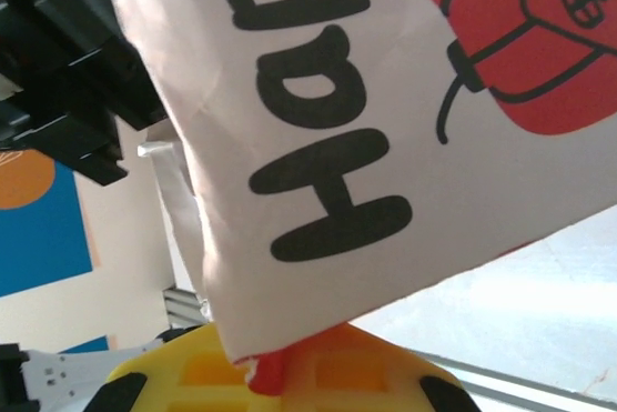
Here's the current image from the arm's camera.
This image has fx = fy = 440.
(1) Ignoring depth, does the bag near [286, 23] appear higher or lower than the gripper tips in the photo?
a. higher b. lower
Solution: a
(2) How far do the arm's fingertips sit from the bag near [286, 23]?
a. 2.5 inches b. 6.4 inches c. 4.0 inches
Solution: a
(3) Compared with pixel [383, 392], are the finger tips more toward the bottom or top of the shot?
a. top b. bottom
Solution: a
